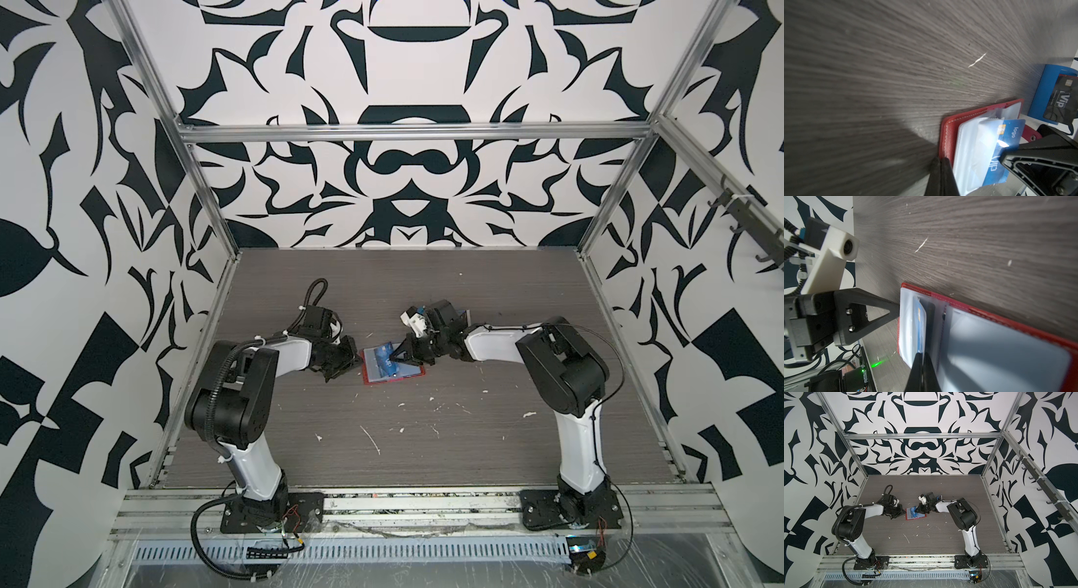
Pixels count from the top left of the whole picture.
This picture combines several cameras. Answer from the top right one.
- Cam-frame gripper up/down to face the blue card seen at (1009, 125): Up.
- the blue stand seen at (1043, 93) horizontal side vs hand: Right.
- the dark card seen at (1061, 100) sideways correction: Right by 0.23 m.
